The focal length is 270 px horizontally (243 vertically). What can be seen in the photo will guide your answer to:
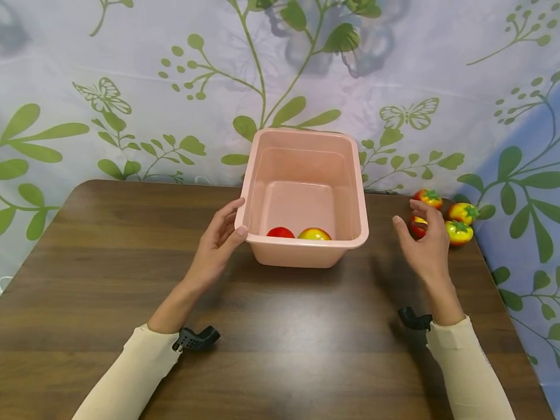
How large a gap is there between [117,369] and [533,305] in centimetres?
71.2

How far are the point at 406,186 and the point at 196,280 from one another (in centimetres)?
57.8

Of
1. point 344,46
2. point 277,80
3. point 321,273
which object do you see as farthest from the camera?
point 321,273

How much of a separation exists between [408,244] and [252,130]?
420mm

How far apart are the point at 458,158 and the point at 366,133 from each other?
0.226 metres

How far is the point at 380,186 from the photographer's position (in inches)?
28.76

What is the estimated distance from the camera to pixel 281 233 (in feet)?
1.939

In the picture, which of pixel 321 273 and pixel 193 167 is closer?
pixel 321 273

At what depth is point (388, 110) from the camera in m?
0.541

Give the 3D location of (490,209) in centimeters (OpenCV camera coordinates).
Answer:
(51.7, -0.2, 62.2)

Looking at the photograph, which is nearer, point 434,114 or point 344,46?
point 344,46

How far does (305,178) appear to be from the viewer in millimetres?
734

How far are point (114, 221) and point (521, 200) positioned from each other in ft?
2.941

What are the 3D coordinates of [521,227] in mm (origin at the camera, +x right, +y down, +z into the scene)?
(508, 41, 526)

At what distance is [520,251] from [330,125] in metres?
0.504

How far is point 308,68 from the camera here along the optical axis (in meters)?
0.523

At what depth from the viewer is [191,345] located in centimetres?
43.0

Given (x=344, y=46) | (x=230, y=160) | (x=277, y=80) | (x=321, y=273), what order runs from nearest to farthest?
(x=344, y=46) → (x=277, y=80) → (x=321, y=273) → (x=230, y=160)

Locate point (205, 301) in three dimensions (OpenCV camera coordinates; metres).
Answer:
(-0.148, 0.205, 0.566)

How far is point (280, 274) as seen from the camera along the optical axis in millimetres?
597

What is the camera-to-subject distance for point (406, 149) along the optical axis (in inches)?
24.46

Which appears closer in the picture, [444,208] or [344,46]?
[344,46]

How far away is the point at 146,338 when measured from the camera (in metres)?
0.407
